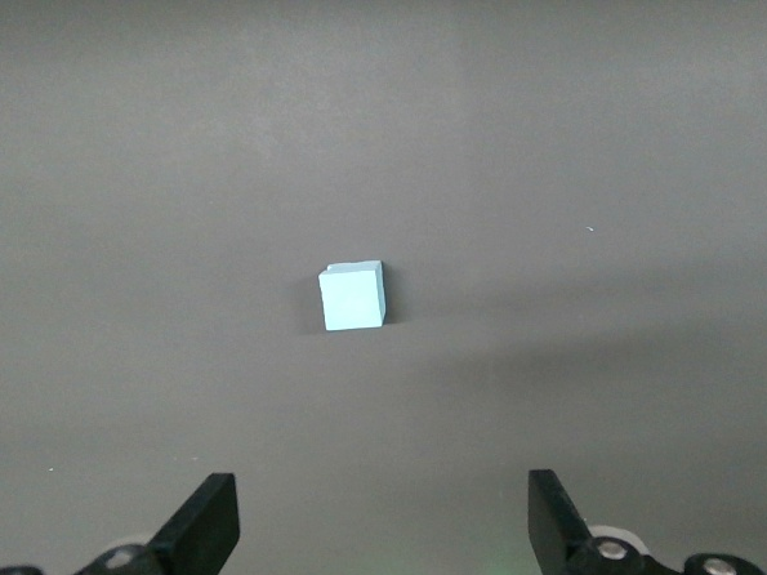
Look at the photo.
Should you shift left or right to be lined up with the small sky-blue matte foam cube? Left.
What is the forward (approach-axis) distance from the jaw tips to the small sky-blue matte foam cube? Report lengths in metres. Approx. 0.34 meters.
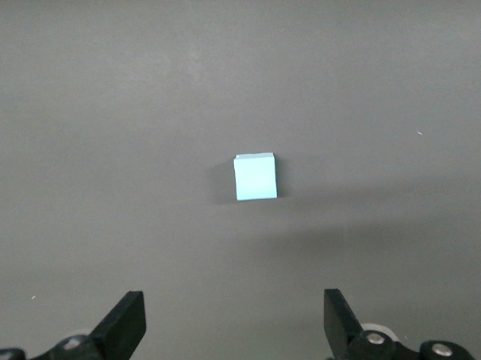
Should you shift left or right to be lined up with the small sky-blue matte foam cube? Right.
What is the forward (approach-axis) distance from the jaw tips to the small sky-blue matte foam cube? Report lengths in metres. Approx. 0.28 meters.
